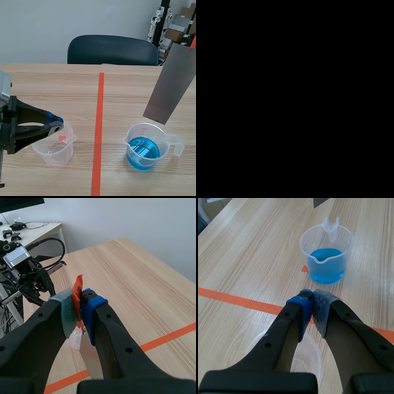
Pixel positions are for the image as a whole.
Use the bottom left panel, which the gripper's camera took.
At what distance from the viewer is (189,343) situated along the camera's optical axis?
1.459ft

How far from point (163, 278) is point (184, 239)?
54.3 centimetres

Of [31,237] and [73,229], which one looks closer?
[31,237]

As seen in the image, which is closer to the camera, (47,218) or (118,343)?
(118,343)

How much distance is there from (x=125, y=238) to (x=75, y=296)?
924 mm

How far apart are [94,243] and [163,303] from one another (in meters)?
0.930

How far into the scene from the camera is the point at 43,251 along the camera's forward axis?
5.243ft

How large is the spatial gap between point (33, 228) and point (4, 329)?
0.927 m

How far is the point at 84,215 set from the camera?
122.2cm

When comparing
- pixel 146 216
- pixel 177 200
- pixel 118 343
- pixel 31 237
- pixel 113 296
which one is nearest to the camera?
pixel 118 343

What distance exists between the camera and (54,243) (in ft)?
4.892

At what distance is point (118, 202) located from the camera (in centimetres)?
105.8

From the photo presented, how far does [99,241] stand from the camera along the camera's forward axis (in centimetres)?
131.8

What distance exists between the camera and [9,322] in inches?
59.95

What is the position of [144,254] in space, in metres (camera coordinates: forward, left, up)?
(0.801, -0.218, 0.192)

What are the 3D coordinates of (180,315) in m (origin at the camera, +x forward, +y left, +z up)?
(0.514, -0.247, -0.058)

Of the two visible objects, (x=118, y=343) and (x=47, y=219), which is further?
(x=47, y=219)

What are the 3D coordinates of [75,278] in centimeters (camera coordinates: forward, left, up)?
(74.2, 10.0, 7.7)

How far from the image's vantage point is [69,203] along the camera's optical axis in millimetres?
1206

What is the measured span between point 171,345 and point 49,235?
1.161 m

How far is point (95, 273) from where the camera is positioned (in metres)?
0.746

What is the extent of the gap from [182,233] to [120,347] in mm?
1142

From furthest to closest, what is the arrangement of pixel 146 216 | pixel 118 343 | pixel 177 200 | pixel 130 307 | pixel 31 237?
pixel 31 237
pixel 146 216
pixel 177 200
pixel 130 307
pixel 118 343
